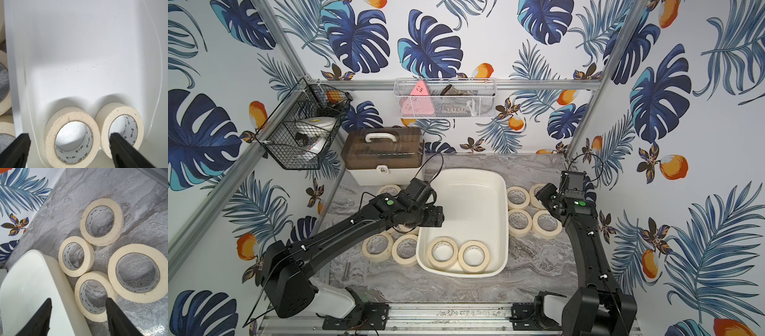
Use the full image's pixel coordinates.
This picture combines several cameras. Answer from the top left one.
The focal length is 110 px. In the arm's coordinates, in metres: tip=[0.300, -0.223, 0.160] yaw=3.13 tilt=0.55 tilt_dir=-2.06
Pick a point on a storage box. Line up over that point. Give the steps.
Storage box: at (93, 46)
Where the gripper would land: (51, 105)
Gap right in the picture: about 0.100 m
Gap up in the picture: about 0.126 m
Picture right, in the arm's axes = (cos(yaw), sin(yaw)) = (cos(3.13), sin(3.13)) = (-1.000, 0.012)
Picture up, in the arm's axes = (-sin(yaw), cos(yaw)) = (-0.012, -1.000)
Move = gap right * picture right + gap up * picture up = 0.100 * (-1.000, 0.012) + 0.126 * (-0.012, -1.000) = (-0.102, -0.125) m
Goal = tip + move = (0.300, -0.223) + (-0.102, -0.125) = (0.198, -0.348) m
Distance to move = sqrt((-0.102)^2 + (-0.125)^2) = 0.161 m
Lined up already (within 0.02 m)? 0.161 >= 0.02, so no
